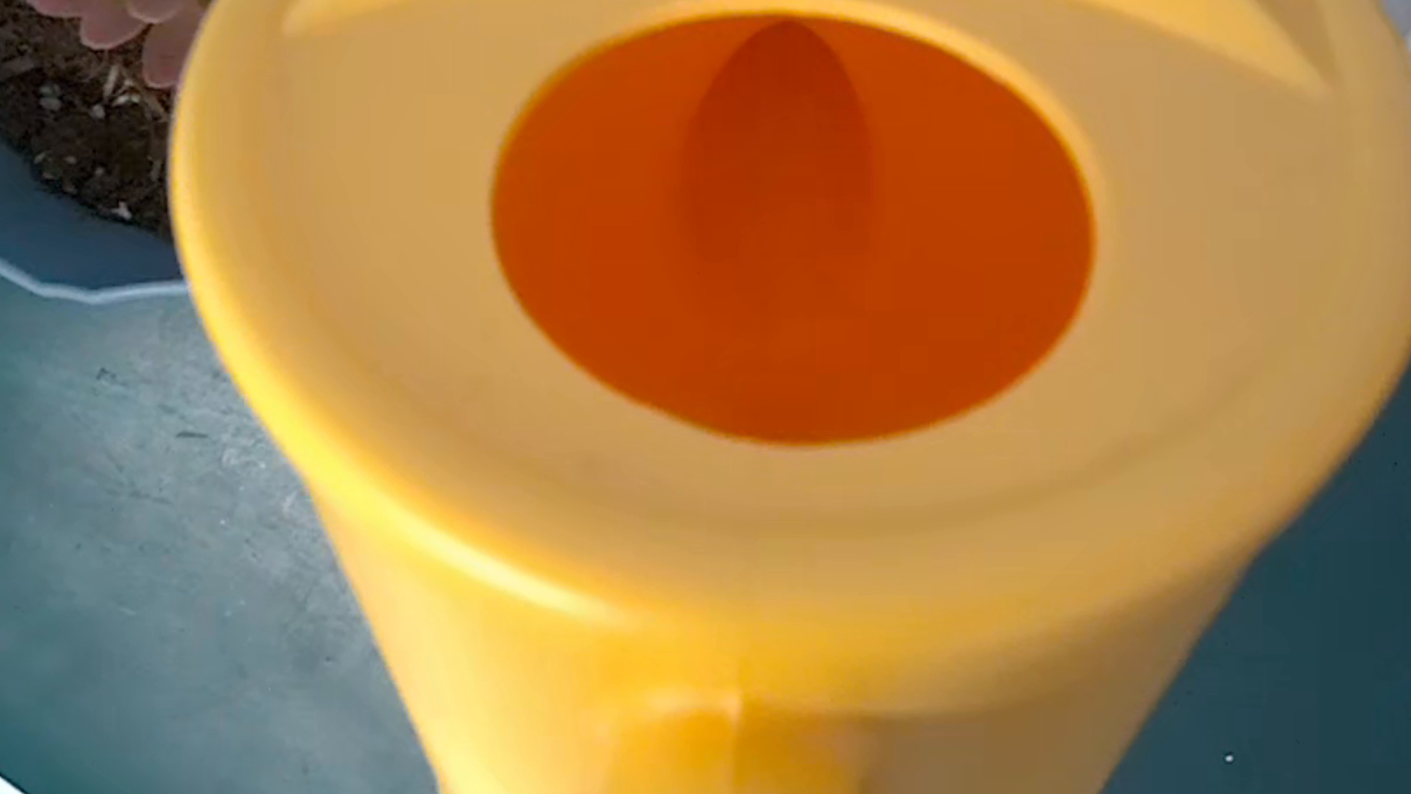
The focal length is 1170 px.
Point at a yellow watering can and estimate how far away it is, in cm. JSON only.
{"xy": [782, 625], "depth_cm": 6.1}
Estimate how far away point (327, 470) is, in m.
0.067
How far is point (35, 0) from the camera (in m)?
0.257
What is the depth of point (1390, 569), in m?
0.334
